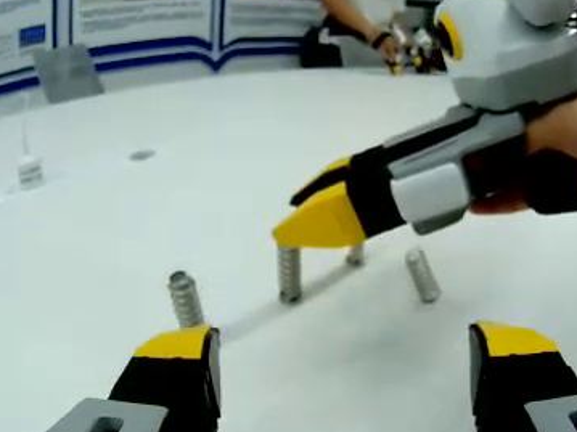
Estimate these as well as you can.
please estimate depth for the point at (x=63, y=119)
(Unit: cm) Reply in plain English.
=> The point at (x=63, y=119) appears at a camera distance of 65 cm.
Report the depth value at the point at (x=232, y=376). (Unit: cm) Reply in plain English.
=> In camera coordinates, the point at (x=232, y=376) has a depth of 19 cm.
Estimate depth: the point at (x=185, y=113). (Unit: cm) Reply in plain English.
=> Measured from the camera, the point at (x=185, y=113) is 66 cm away.
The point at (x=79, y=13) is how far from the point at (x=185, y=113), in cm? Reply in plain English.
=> The distance from the point at (x=185, y=113) to the point at (x=79, y=13) is 160 cm.
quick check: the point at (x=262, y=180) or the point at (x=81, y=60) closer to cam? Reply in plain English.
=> Comparing how far the point at (x=262, y=180) and the point at (x=81, y=60) are from the camera, the nearer is the point at (x=262, y=180).
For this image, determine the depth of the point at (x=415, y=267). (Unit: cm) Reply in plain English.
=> By my estimate, the point at (x=415, y=267) is 26 cm from the camera.
